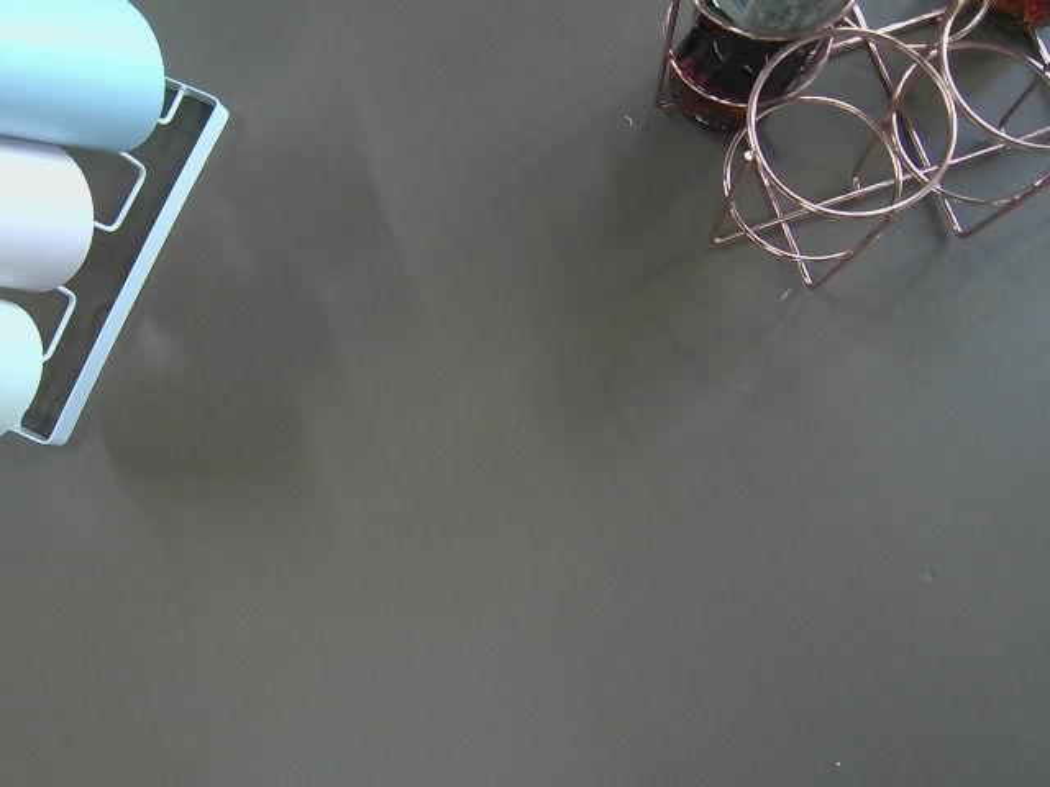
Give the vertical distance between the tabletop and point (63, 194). Its height is 98 mm.
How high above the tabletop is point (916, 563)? It's 0 mm up.
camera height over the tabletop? The camera is at 433 mm.
